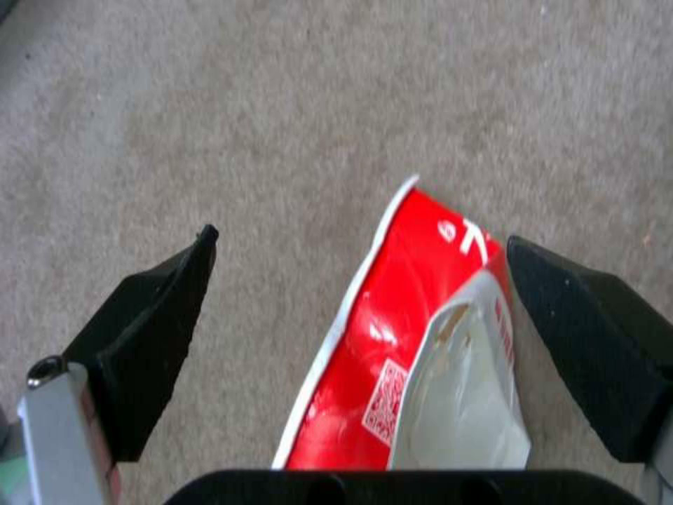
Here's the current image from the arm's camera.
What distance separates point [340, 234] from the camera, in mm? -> 209
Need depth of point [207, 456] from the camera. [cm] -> 19.8
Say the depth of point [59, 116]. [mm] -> 291
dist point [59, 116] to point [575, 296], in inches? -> 14.8
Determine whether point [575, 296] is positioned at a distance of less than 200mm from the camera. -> yep
